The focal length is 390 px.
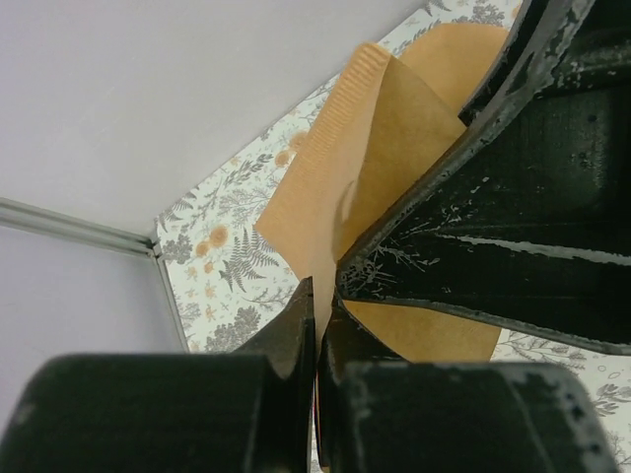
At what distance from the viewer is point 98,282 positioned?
65.6 cm

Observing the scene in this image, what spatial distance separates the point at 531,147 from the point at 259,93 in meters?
0.590

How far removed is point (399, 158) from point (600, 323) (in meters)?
0.068

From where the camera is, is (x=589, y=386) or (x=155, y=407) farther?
(x=589, y=386)

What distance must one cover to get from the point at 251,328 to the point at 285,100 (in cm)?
38.1

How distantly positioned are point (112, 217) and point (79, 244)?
0.074 metres

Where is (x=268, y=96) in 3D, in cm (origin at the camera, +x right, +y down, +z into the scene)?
(-8.6, -23.2, 63.0)

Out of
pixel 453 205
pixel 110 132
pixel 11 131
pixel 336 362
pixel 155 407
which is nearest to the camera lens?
pixel 155 407

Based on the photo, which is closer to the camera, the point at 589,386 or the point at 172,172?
the point at 589,386

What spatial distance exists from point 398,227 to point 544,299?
42 millimetres

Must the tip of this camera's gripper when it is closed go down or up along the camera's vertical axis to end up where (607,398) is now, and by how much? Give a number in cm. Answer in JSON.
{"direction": "down", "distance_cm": 14.4}

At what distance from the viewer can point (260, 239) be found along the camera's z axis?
633mm

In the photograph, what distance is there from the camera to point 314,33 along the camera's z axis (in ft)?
1.874

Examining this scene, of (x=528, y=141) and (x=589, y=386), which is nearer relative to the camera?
(x=528, y=141)

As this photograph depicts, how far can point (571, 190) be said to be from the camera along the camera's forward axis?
8.8 centimetres

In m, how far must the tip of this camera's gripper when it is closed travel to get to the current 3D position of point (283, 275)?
0.454

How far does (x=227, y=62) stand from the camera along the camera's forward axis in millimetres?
552

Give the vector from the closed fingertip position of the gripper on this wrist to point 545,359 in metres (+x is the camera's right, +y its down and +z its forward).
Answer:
(0.249, 0.114, 0.272)

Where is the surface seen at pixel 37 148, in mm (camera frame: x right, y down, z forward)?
(-395, -125, 532)

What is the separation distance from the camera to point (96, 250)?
0.692 m

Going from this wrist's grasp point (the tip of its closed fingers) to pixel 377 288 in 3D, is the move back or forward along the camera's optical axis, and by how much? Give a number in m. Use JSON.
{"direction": "back", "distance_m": 0.031}

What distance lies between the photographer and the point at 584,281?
9.5cm

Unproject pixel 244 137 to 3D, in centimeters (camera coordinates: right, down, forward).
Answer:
(-13.7, -17.7, 68.3)

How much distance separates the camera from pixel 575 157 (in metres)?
0.084

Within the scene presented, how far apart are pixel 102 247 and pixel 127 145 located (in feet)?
0.733

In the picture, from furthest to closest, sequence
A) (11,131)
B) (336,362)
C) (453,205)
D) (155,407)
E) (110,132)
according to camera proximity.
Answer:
(110,132), (11,131), (453,205), (336,362), (155,407)

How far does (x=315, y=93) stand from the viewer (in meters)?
0.652
